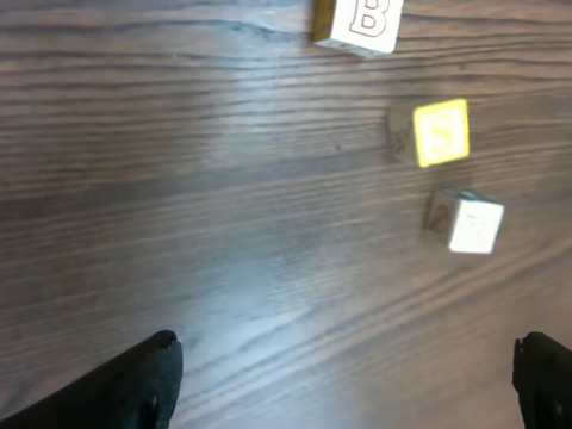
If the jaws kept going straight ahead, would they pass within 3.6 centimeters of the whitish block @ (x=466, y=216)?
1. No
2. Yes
1.
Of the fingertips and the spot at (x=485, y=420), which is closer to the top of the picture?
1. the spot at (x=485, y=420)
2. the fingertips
2.
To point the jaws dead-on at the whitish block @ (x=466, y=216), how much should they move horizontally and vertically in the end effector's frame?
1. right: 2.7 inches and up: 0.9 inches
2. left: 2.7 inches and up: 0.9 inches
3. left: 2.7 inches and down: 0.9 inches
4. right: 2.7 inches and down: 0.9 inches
4.
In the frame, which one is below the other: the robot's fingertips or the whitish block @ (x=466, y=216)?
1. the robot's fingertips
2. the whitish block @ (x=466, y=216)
1.
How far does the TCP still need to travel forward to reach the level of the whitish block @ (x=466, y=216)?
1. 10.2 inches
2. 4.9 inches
2.
